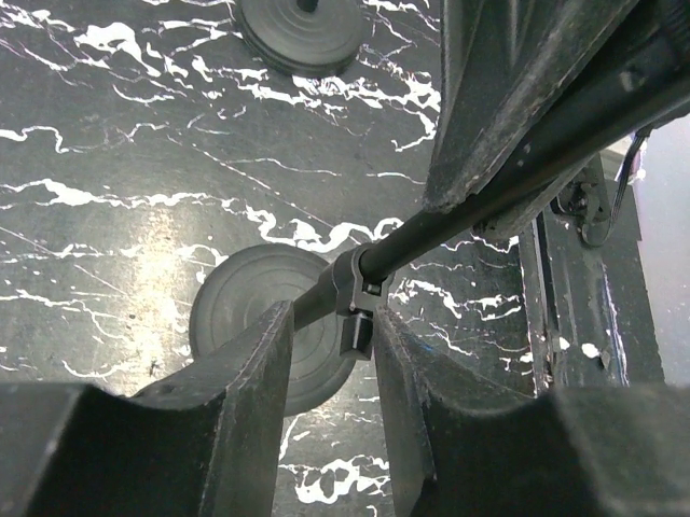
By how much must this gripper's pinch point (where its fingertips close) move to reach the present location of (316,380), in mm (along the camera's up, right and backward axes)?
(-64, -12, -141)

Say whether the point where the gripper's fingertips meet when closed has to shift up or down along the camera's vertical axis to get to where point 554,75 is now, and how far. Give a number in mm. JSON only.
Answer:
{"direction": "up", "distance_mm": 54}

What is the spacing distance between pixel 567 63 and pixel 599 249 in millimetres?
403

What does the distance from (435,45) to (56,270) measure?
381 millimetres

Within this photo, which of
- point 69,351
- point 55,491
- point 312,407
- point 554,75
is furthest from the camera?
point 312,407

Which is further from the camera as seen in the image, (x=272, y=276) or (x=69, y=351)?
(x=272, y=276)

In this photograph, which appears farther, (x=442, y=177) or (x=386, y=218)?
(x=386, y=218)

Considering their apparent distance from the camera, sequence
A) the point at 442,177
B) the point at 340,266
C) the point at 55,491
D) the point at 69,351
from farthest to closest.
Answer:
1. the point at 69,351
2. the point at 340,266
3. the point at 442,177
4. the point at 55,491

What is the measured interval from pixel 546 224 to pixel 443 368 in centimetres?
36.9

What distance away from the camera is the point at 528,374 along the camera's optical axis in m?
0.351

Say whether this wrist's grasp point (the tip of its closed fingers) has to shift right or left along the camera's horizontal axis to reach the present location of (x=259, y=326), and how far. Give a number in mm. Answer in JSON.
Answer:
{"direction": "left", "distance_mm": 20}

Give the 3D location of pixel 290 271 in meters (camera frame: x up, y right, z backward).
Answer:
(-0.007, -0.033, -0.305)

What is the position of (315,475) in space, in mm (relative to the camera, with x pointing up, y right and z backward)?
(-140, -14, -275)

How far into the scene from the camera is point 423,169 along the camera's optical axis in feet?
1.211

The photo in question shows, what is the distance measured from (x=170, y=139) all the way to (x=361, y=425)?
244 mm

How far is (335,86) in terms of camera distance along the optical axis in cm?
36.1

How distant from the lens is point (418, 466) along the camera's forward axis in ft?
0.217

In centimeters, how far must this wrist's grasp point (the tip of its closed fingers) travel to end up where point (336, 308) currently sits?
1.1

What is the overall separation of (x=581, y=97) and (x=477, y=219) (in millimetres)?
36

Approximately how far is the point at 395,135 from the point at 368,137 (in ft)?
0.088

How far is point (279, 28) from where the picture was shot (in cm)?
33.7

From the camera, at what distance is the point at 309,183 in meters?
0.329

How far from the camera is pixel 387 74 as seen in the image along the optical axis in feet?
1.259

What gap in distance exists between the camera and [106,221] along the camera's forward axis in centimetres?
27.3

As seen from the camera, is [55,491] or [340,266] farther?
[340,266]

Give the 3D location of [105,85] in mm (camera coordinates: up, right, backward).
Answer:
(125, -164, -295)

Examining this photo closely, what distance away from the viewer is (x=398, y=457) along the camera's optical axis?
0.283 feet
